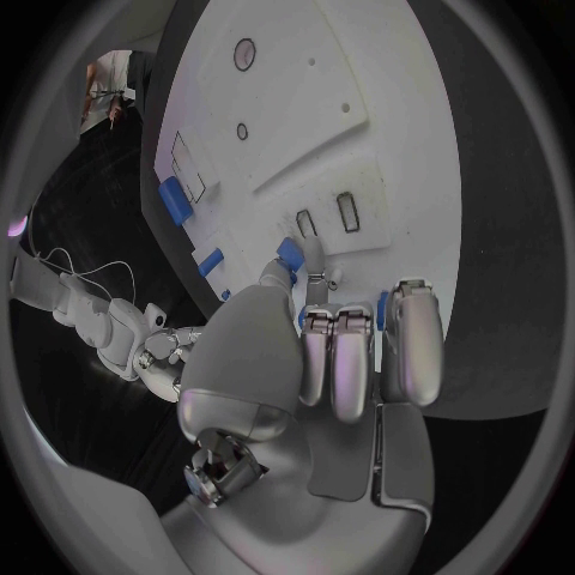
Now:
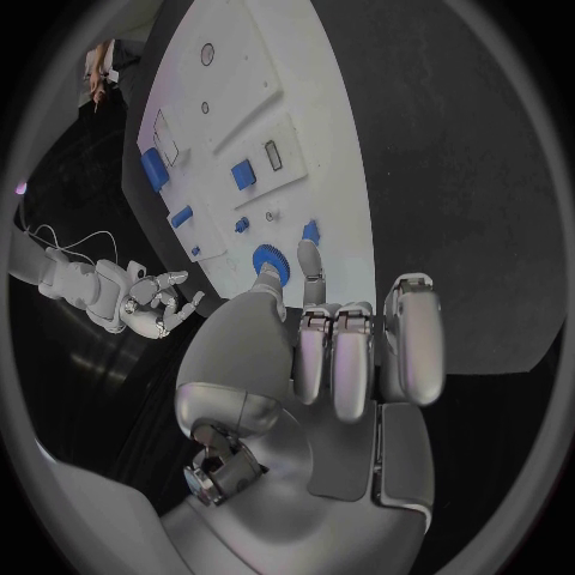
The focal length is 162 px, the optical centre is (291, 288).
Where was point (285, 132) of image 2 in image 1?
[372, 184]
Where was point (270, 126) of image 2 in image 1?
[348, 172]
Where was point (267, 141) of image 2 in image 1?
[342, 193]
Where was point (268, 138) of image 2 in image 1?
[344, 188]
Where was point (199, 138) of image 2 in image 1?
[232, 171]
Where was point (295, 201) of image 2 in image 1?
[367, 270]
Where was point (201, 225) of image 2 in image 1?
[235, 272]
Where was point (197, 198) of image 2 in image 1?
[229, 242]
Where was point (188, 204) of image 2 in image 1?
[218, 246]
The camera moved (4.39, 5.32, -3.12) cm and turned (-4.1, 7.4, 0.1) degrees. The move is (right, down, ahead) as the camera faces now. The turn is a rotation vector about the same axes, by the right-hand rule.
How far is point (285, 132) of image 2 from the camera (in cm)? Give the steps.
Same point in image 1: (372, 184)
Lens distortion: too large to triangulate
Estimated depth ≈ 11.9 cm
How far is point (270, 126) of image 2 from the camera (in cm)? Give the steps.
Same point in image 1: (348, 172)
Lens distortion: too large to triangulate
Estimated depth ≈ 12.0 cm
